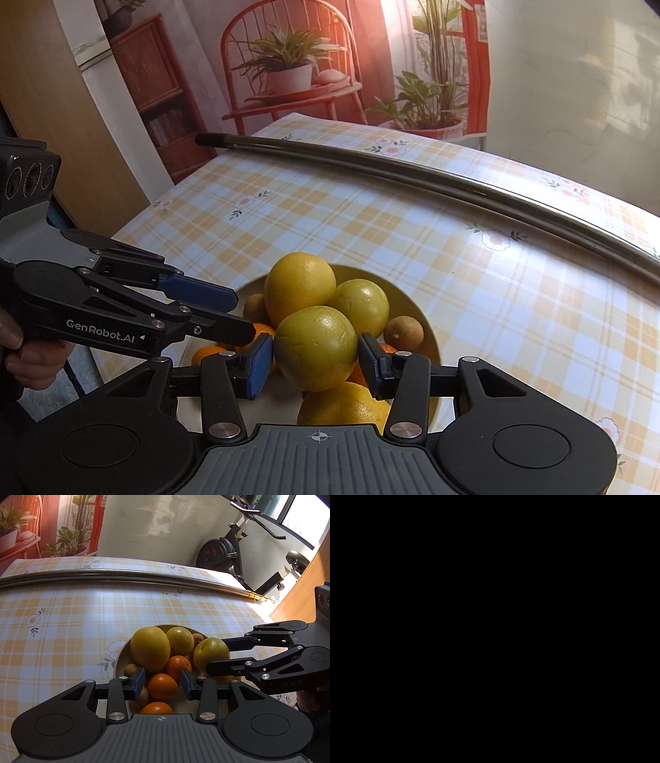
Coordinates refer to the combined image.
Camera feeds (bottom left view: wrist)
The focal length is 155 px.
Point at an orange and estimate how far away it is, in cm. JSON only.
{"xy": [163, 685], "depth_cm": 16.1}
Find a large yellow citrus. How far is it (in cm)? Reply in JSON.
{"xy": [150, 648], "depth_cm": 18.8}
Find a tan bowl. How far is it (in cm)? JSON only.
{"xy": [119, 657], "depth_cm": 19.2}
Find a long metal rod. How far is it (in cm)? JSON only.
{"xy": [124, 574], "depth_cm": 33.0}
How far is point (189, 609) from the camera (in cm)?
35.3
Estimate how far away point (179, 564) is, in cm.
156.0
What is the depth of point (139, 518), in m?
1.04
